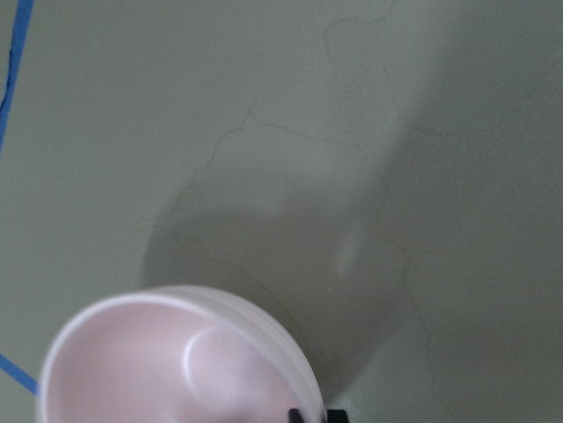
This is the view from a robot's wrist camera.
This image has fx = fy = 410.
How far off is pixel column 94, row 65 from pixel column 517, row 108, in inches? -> approximately 7.6 in
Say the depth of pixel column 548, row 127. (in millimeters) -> approximately 148 mm
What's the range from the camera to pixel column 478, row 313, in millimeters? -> approximately 167 mm
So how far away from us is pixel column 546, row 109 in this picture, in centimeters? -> approximately 14.7 cm
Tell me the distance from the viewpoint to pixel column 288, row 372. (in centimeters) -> approximately 16.8 cm
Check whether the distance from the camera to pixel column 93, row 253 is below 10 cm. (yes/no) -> no
